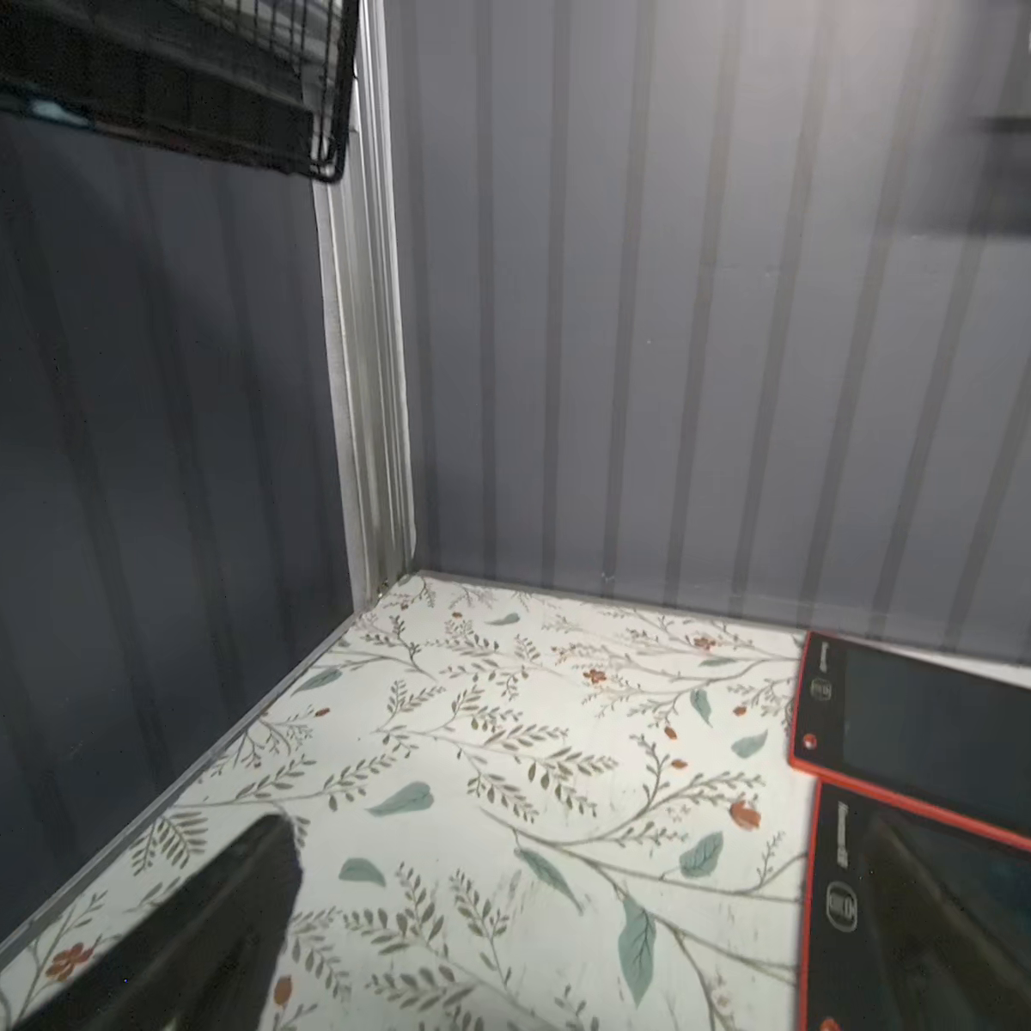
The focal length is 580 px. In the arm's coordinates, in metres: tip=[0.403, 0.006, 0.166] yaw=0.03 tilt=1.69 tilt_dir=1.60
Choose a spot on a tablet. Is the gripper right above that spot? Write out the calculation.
Tablet: pixel (956, 932)
Going straight down, the gripper lands: below the picture
Gap right in the picture ~ 0.046 m
Gap up in the picture ~ -0.022 m, after correcting for the viewing angle (in raw pixels, the point is above the landing spot)
Picture right, in the arm's axes = (cos(yaw), sin(yaw)) = (cos(0.03), sin(0.03)) = (1.000, 0.030)
Picture up, in the arm's axes = (-sin(yaw), cos(yaw)) = (-0.030, 1.000)
Move = gap right * picture right + gap up * picture up = 0.046 * (1.000, 0.030) + (-0.022) * (-0.030, 1.000) = (0.047, -0.021) m
Goal = tip + move = (0.403, 0.006) + (0.047, -0.021) = (0.450, -0.015) m
Distance to move = sqrt(0.047**2 + (-0.021)**2) = 0.051 m
Lined up (within 0.02 m)? 0.051 >= 0.02, so no
